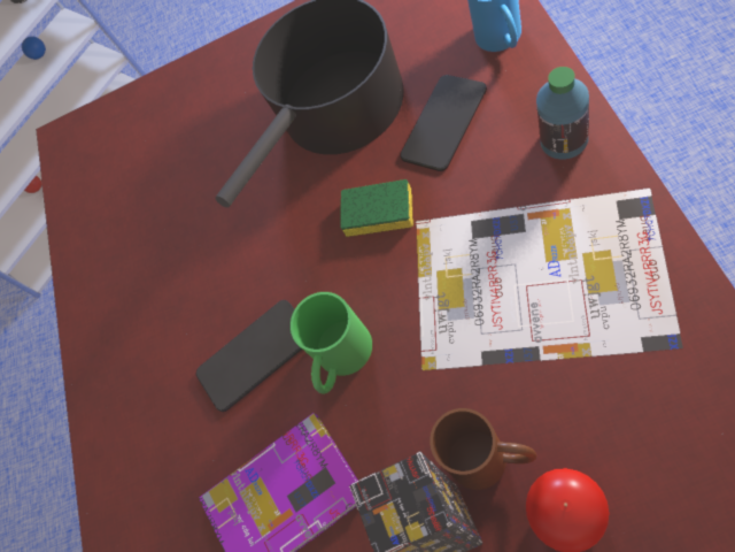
Which is farther out, the phone at <443, 122> or the spot at pixel <698, 166>?
A. the phone at <443, 122>
B. the spot at pixel <698, 166>
-> B.
Find the distance between the spot at pixel <657, 229> and the pot at <320, 73>.
A. 1.188 m
B. 0.561 m
-> B.
In this picture, how far from the camera is the spot at pixel <657, 229>?
A. 0.861 m
B. 0.496 m
-> A.
What's the camera's distance to the pot at <320, 73>?
A. 0.188 m
B. 0.340 m
C. 0.615 m
D. 1.112 m
-> D.
